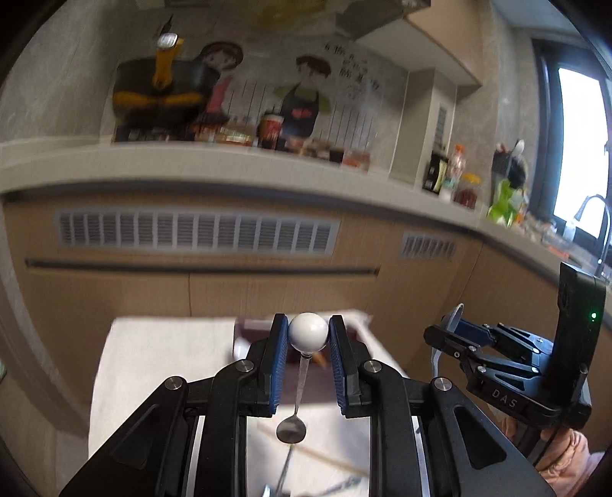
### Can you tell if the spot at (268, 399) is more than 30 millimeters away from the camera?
Yes.

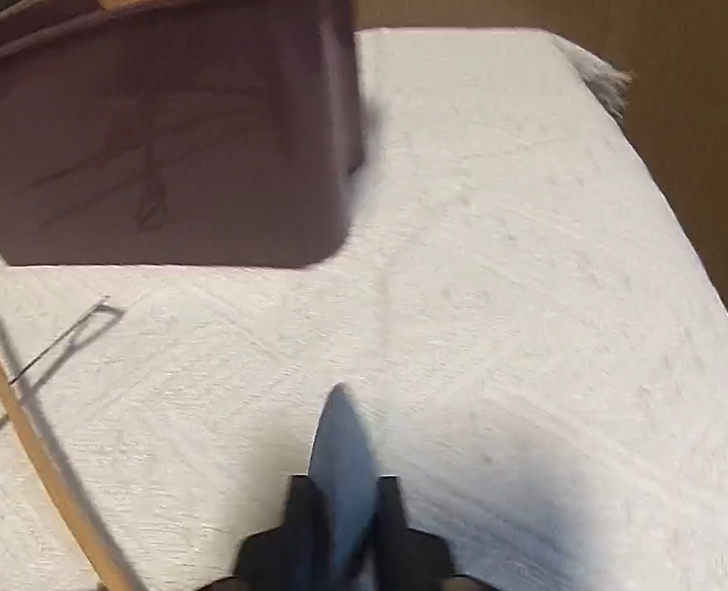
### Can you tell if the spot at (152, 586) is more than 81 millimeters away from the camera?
Yes.

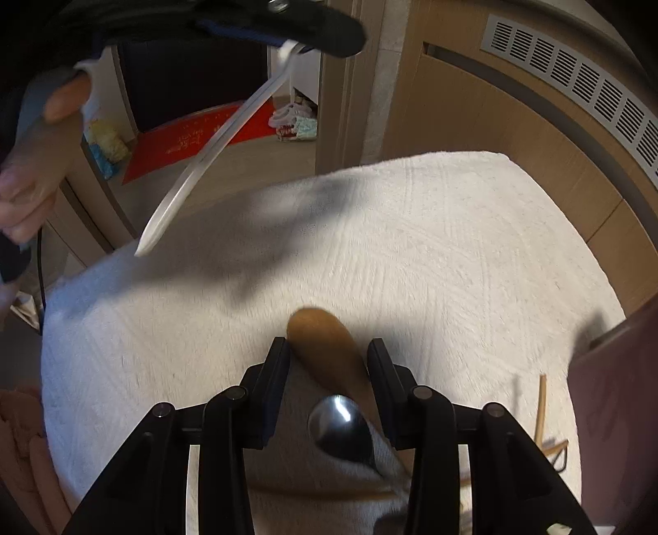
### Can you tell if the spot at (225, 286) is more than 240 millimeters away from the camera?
No.

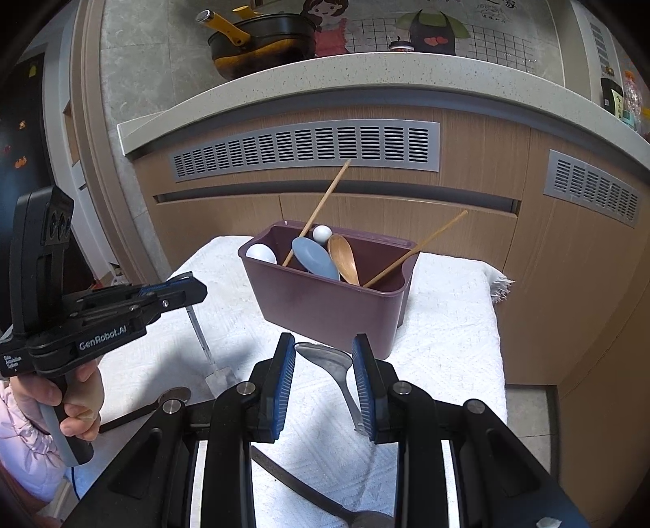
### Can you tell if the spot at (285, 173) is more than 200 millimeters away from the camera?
Yes.

